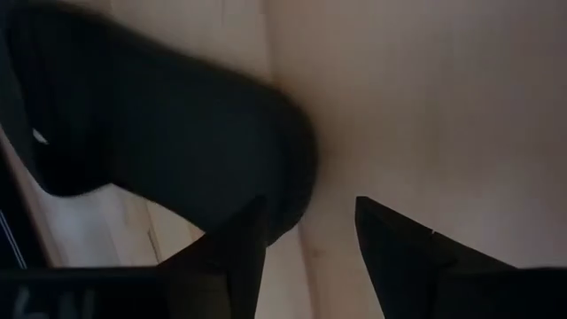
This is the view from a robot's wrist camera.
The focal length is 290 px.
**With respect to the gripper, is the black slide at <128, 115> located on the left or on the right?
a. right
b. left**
b

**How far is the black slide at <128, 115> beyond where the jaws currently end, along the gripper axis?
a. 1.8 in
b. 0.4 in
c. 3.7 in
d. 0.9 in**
c

